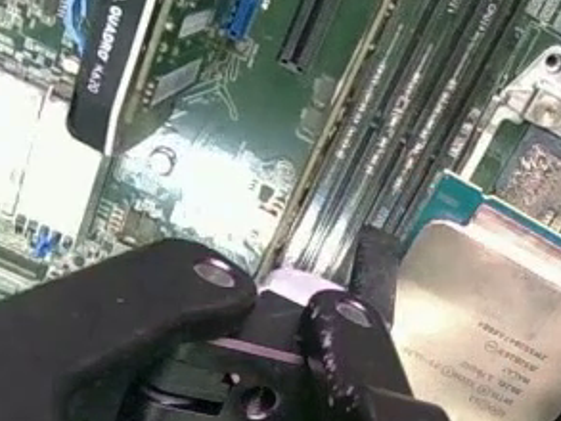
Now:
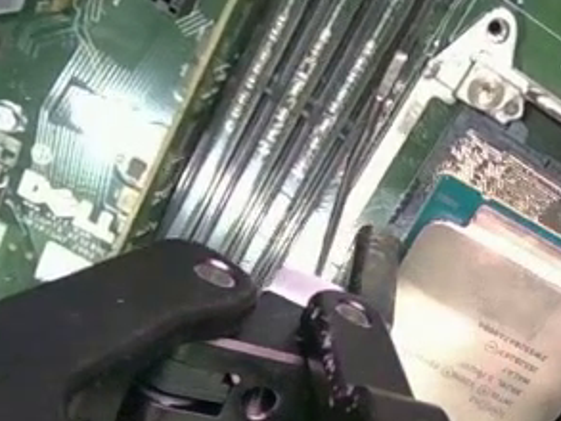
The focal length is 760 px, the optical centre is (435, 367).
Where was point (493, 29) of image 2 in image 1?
[550, 62]
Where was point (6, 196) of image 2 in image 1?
[161, 224]
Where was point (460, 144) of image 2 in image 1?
[528, 156]
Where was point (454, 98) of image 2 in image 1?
[522, 119]
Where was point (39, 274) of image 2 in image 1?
hidden
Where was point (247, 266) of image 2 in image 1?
hidden
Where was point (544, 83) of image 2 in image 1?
out of view
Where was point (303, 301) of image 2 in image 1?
on the gripper
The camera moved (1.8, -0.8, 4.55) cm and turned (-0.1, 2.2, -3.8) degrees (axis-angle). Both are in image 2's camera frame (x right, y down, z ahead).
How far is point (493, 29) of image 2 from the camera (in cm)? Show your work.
In image 1: (550, 62)
Lens distortion: small
Corrected for the turn = (550, 62) rotated by (0.1, -2.2, 3.8) degrees = (540, 69)
Disparity in x = 540 - 493 = 47 px
Pixels from centre = 540 - 435 = 105 px
Depth = (focal length * move right - pixels from centre * move ahead) / disparity = (760 * 1.8 - 105 * 4.55) / 47 = (1368 - 477.75) / 47 = 890.25 / 47 = 18.9 cm
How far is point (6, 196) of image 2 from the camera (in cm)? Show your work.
In image 1: (161, 224)
Lens distortion: small
Corrected for the turn = (161, 224) rotated by (0.1, -2.2, 3.8) degrees = (138, 201)
Disparity in x = 138 - 6 = 132 px
Pixels from centre = 138 - 435 = -297 px
Depth = (focal length * move right - pixels from centre * move ahead) / disparity = (760 * 1.8 - (-297) * 4.55) / 132 = (1368 - (-1351.35)) / 132 = 2719.35 / 132 = 20.6 cm
